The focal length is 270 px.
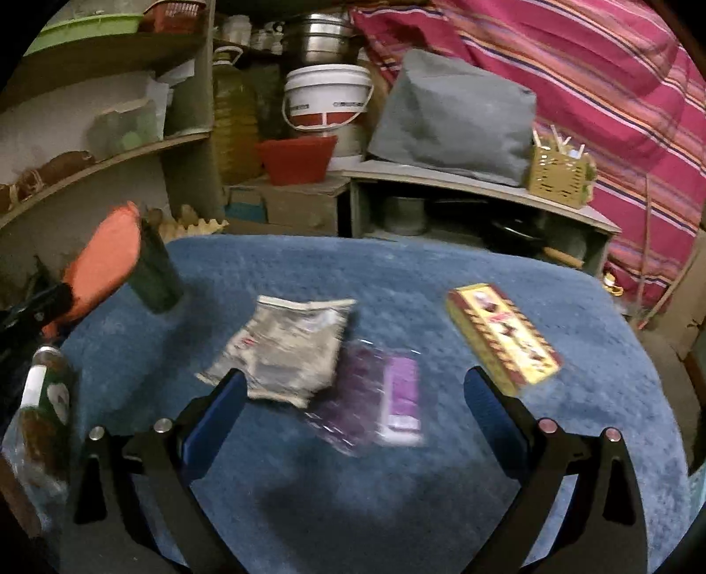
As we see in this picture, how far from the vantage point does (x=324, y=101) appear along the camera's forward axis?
682mm

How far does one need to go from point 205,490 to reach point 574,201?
822mm

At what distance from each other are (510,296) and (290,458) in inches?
10.29

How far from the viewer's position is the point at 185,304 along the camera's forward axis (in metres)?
0.262

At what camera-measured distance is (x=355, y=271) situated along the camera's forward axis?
29.6cm

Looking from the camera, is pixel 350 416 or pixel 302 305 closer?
pixel 350 416

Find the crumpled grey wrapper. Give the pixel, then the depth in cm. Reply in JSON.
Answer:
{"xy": [287, 345], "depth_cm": 19.2}

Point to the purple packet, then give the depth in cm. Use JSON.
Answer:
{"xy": [392, 393], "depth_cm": 17.8}

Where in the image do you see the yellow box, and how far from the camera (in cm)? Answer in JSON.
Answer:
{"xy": [503, 336], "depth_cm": 19.6}

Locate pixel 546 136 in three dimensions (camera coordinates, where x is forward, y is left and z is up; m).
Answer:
(0.499, -0.509, 0.407)

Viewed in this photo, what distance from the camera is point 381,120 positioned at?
725 mm

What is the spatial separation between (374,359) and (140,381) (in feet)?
0.683

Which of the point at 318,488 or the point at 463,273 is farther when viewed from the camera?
the point at 463,273

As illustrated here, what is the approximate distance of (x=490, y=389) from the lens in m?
0.083

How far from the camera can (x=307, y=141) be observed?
59.7 centimetres

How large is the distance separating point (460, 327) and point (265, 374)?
0.169m

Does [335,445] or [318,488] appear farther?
[335,445]

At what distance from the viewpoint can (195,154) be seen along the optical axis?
581 mm

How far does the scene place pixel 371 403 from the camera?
0.172 meters

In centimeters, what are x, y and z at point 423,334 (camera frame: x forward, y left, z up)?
(23.0, -6.0, -3.8)
